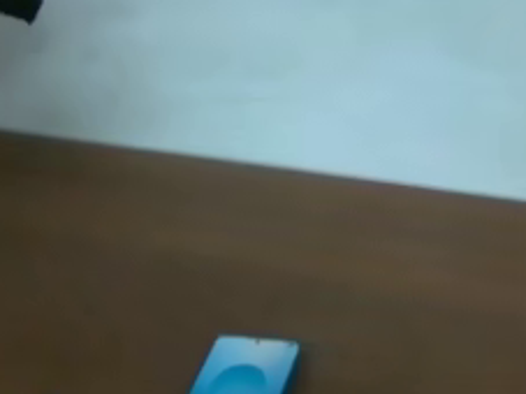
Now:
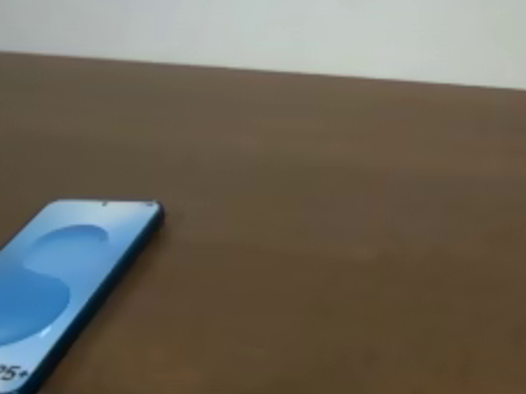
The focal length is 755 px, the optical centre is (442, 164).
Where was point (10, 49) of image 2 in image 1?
[152, 148]
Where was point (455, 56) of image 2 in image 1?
[521, 180]
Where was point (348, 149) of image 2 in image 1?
[435, 279]
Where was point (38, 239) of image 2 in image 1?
[216, 378]
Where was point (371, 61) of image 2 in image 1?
[451, 179]
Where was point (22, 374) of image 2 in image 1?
out of view
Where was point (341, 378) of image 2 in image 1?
out of view
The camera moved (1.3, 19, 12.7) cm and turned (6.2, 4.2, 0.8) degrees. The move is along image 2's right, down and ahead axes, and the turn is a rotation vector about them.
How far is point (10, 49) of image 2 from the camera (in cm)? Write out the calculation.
Match in image 1: (152, 148)
Lens distortion: small
Without the rotation = (152, 148) rotated by (-6.2, -4.2, -0.8) degrees = (86, 235)
Shift in y = 235 - 49 = 186 px
Pixels from centre = 235 - 164 = 71 px
Depth = (focal length · move down - pixels from centre · move ahead) / shift = (755 · 19 - 71 · 12.7) / 186 = (14345 - 901.7) / 186 = 13443.3 / 186 = 72.3 cm
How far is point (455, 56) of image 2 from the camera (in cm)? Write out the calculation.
Match in image 1: (521, 180)
Lens distortion: small
Without the rotation = (521, 180) rotated by (-6.2, -4.2, -0.8) degrees = (467, 261)
Shift in y = 261 - 56 = 205 px
Pixels from centre = 261 - 164 = 97 px
Depth = (focal length · move down - pixels from centre · move ahead) / shift = (755 · 19 - 97 · 12.7) / 205 = (14345 - 1231.9) / 205 = 13113.1 / 205 = 64.0 cm
